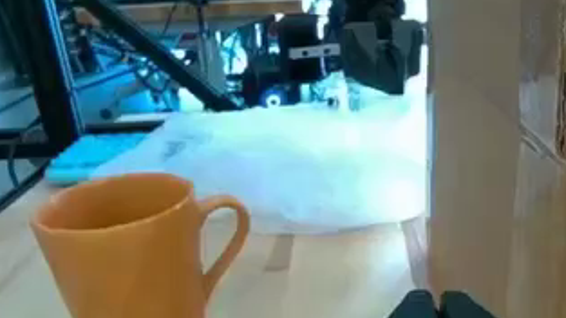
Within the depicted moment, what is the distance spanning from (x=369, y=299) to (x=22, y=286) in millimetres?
278

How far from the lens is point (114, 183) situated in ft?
1.23

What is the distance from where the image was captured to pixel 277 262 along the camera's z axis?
1.626 feet

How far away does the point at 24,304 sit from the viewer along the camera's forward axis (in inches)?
18.72

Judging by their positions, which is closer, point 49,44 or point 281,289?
point 281,289

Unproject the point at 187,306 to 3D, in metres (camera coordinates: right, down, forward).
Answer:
(-0.057, 0.090, 0.364)

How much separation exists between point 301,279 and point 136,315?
157mm

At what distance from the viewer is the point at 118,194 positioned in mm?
374

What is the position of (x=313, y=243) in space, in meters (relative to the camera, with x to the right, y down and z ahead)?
(0.028, 0.075, 0.524)

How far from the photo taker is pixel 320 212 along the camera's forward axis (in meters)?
0.55

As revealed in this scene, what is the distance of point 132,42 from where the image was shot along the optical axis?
2.468 ft

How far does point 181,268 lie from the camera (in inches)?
13.74

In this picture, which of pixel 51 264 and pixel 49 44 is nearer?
pixel 51 264

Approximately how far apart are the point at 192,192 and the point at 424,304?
275 millimetres

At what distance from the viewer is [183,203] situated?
338mm

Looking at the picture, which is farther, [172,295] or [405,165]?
[405,165]

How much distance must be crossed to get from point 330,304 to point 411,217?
153 mm

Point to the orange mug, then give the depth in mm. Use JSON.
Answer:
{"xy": [141, 266], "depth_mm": 330}
